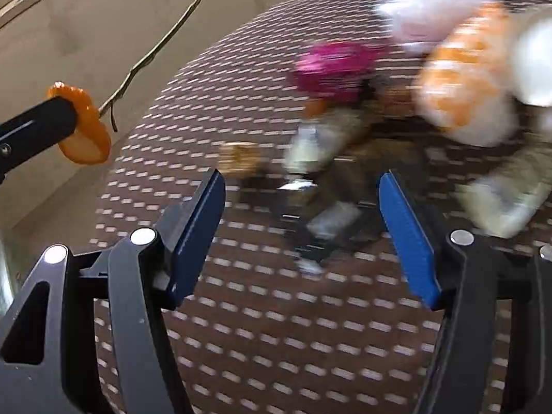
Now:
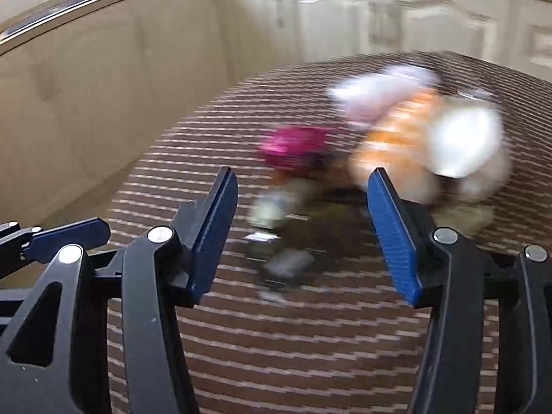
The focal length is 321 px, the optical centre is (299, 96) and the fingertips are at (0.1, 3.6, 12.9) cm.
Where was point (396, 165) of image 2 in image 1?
[468, 88]
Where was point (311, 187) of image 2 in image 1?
[360, 119]
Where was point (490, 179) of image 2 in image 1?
out of view
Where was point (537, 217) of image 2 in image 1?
out of view
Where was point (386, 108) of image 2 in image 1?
[445, 26]
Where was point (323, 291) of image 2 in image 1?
[372, 259]
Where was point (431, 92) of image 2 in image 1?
[499, 7]
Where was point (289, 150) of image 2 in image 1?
[332, 70]
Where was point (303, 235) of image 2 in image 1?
[348, 182]
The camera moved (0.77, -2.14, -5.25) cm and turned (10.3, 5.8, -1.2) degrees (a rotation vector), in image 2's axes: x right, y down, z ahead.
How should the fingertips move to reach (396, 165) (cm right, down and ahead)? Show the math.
In image 1: (468, 88)
Lens distortion: too large to triangulate
Depth ≈ 21.1 cm
Right of the camera ≈ 6.7 cm
Down from the camera ≈ 4.8 cm
Offset = (right, down, depth) - fingertips = (6.7, 4.8, 21.1) - (0.1, 3.6, 12.9) = (6.6, 1.2, 8.2) cm
If I closed now, would that point be between the fingertips? no
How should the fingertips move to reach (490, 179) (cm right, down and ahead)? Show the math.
In image 1: out of view, so can't triangulate
Depth ≈ 18.0 cm
Right of the camera ≈ 12.7 cm
Down from the camera ≈ 5.5 cm
Offset = (right, down, depth) - fingertips = (12.7, 5.5, 18.0) - (0.1, 3.6, 12.9) = (12.6, 1.9, 5.1) cm
If I closed now, would that point be between the fingertips? no
